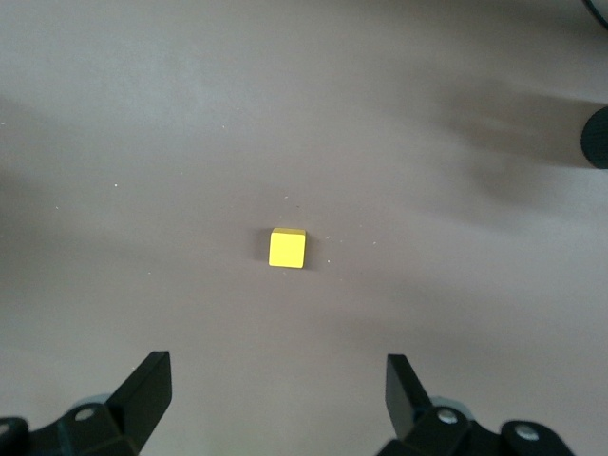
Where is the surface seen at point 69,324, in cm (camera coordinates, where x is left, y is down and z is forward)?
(39.2, 15.7, 60.4)

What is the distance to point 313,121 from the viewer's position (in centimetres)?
54.7

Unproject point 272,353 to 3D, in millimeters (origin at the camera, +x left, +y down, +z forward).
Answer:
(57, 206, 609)

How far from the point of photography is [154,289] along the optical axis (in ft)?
1.945

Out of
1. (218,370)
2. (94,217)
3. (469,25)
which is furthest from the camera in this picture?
(218,370)

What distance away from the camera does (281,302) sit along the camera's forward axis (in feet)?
1.951

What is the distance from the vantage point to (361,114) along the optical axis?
0.545 m

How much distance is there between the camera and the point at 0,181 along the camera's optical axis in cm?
56.6

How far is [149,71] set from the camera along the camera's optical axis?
0.538 metres

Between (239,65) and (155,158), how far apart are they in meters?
0.189

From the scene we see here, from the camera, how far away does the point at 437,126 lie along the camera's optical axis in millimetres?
547

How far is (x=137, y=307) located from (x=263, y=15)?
490 mm

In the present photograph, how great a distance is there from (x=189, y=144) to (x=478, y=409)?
0.646 metres

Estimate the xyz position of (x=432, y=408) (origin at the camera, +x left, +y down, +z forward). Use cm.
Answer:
(-3.7, 5.3, 10.8)

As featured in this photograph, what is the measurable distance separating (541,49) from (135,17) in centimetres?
58.9

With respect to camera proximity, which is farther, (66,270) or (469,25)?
(66,270)

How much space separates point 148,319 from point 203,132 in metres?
0.316

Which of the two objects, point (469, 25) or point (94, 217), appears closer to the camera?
point (469, 25)

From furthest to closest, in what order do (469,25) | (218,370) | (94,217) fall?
(218,370)
(94,217)
(469,25)

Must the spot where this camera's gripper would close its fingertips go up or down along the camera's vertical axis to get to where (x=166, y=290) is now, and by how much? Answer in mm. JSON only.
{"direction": "down", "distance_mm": 39}

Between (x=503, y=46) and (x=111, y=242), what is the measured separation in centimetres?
66.2

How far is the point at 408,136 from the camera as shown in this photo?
0.550m

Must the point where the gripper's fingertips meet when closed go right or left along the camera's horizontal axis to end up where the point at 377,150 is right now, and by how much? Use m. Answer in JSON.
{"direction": "right", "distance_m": 0.118}

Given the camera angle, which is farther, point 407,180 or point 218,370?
point 218,370

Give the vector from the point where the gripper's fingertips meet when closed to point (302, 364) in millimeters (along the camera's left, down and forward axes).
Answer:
(-4, 165, 448)

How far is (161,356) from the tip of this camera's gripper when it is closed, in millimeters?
52

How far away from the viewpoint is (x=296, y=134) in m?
0.551
